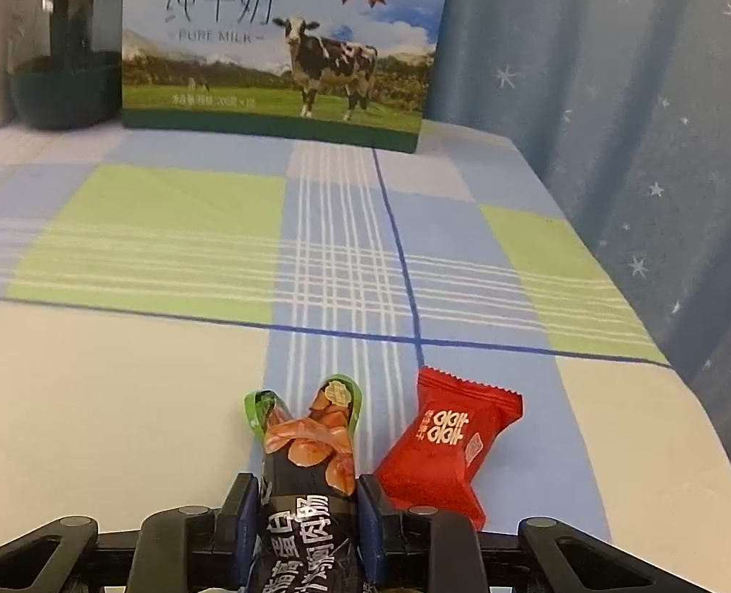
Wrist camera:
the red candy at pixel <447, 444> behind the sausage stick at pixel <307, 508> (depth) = 6.3 cm.
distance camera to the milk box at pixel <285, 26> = 41.7 cm.
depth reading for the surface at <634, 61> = 55.2 cm.
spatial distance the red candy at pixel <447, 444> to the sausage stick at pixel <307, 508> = 7.5 cm.
